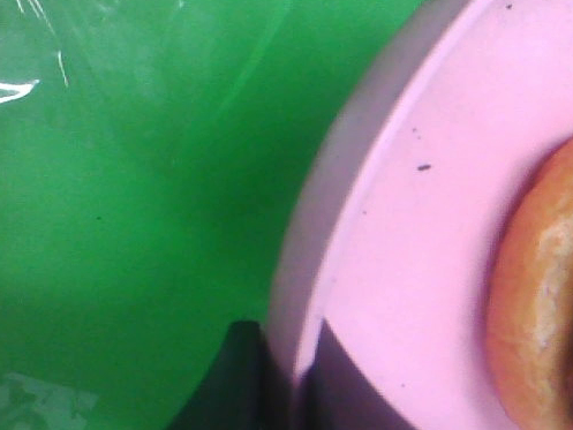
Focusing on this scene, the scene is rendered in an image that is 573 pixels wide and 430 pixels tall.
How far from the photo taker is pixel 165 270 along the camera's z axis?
0.743 ft

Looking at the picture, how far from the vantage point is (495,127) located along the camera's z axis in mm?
131

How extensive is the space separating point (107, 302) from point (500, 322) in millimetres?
141

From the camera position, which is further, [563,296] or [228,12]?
[228,12]

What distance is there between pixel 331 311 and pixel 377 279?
0.013 meters

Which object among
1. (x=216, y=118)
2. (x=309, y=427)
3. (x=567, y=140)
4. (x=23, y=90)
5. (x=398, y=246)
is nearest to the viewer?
(x=309, y=427)

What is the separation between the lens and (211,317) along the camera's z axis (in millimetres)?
245

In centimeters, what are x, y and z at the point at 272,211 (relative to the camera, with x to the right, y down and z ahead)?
(-0.6, -0.1, 24.4)

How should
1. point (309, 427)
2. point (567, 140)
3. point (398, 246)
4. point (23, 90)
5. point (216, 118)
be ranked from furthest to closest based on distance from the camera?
point (216, 118) → point (23, 90) → point (567, 140) → point (398, 246) → point (309, 427)

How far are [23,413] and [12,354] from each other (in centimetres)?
2.6

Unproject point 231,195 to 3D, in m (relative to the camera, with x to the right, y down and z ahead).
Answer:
(-0.022, -0.008, 0.231)

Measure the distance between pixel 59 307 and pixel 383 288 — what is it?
5.27 inches

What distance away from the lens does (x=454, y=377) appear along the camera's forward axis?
5.53 inches

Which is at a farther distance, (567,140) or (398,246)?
(567,140)

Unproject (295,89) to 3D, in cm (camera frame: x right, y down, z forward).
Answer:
(0.4, -5.0, 23.1)

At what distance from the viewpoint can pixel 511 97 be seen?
12.9 centimetres

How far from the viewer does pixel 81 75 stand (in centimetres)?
18.7

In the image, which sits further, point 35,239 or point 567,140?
point 35,239

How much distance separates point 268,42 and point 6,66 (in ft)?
0.303

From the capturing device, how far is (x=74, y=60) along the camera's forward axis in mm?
185

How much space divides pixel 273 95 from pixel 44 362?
0.133 metres

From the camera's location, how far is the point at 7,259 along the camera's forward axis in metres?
0.191

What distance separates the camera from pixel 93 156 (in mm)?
198
